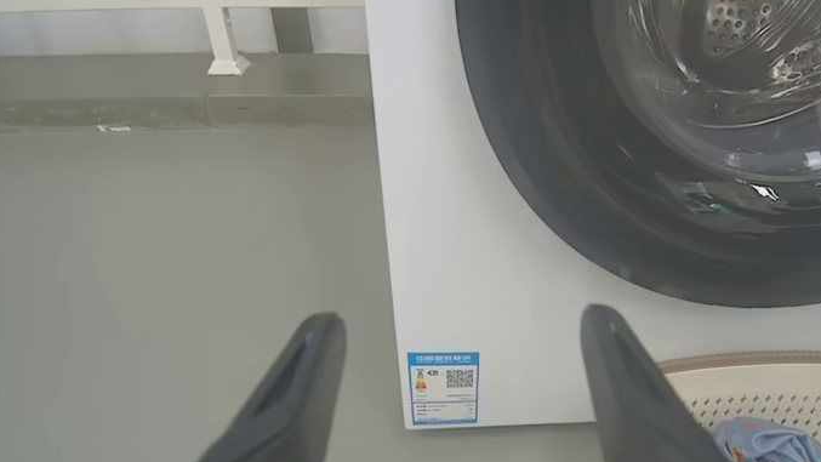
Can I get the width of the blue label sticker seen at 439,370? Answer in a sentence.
The width of the blue label sticker seen at 439,370 is 6.1 cm.
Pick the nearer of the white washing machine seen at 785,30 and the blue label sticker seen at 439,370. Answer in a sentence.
Comparing how far the white washing machine seen at 785,30 and the blue label sticker seen at 439,370 are from the camera, the nearer is the white washing machine.
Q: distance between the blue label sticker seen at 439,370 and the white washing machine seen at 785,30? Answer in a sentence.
Taking depth into account, the blue label sticker seen at 439,370 and the white washing machine seen at 785,30 are 38.3 cm apart.
